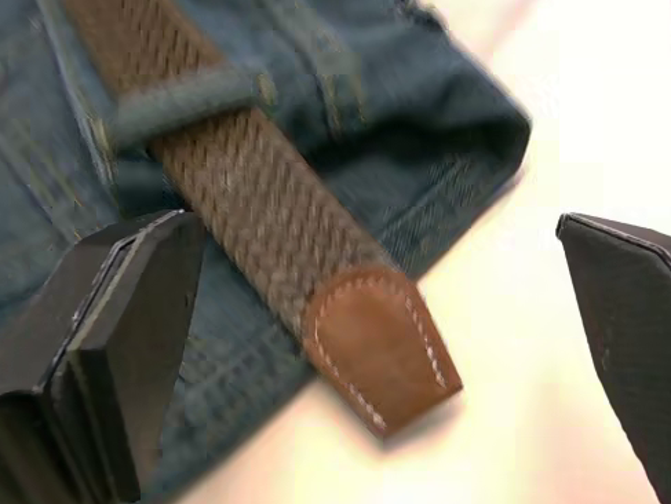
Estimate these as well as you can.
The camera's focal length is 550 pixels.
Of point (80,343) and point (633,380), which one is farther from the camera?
point (633,380)
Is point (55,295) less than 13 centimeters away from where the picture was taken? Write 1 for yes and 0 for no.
1
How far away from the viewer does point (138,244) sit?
roughly 7.4 centimeters
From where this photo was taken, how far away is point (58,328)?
roughly 6.1 centimeters
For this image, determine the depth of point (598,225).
roughly 9.1 centimeters
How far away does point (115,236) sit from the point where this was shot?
roughly 7.7 centimeters
